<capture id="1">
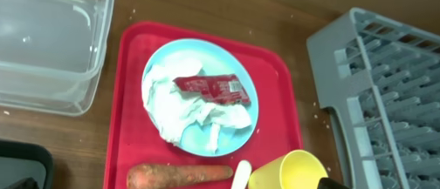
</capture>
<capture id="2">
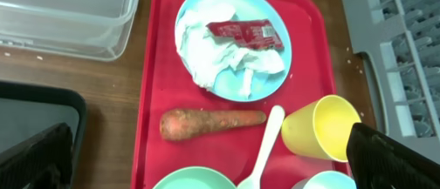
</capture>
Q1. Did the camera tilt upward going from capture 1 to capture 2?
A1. no

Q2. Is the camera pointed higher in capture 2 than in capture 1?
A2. no

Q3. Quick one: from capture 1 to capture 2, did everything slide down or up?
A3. up

